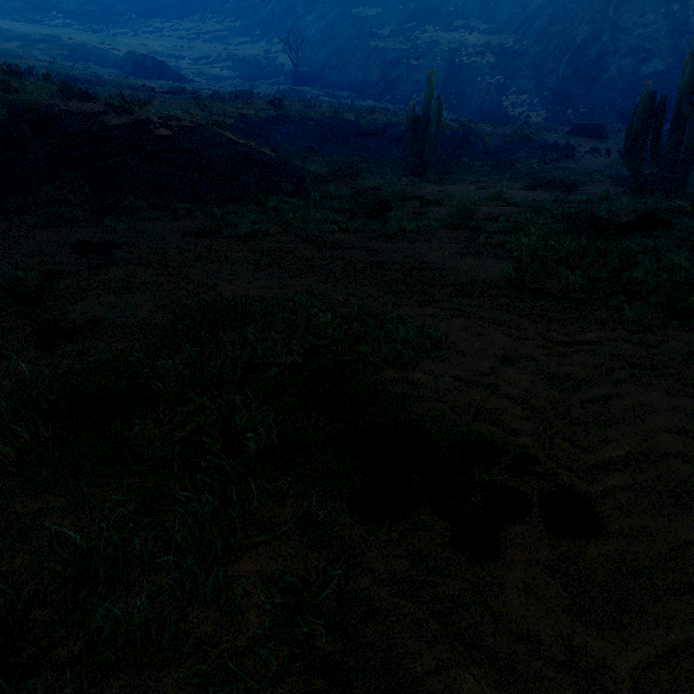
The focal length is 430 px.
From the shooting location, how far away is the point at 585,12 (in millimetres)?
45226

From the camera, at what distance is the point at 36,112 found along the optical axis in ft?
33.2

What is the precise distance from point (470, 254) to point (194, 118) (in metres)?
10.4

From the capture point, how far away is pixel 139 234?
7238 millimetres

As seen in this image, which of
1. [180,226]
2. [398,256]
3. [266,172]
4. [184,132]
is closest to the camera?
[398,256]

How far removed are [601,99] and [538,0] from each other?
26134mm

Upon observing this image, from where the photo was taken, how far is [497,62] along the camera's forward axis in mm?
47037

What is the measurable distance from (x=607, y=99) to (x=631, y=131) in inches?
1239

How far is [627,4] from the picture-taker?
4252 centimetres

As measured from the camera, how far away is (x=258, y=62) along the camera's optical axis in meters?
61.1

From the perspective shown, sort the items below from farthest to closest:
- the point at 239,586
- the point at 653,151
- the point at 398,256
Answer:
1. the point at 653,151
2. the point at 398,256
3. the point at 239,586

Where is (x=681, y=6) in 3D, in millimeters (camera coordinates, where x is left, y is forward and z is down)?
(-31610, 40760, -32275)

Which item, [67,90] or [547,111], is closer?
[67,90]

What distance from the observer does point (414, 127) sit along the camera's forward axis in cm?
1935

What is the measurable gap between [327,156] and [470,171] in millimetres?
7851

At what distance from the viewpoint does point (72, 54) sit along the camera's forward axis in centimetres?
4886

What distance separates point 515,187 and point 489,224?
10.4 metres

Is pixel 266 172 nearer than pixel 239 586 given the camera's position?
No

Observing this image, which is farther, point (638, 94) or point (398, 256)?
point (638, 94)

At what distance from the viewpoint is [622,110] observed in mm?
36836

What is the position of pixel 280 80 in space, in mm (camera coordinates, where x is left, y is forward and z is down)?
(8791, 57713, -35508)

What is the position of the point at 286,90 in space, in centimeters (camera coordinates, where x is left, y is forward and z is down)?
(656, 4681, -2781)

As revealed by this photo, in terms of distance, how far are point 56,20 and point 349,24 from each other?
51.9m
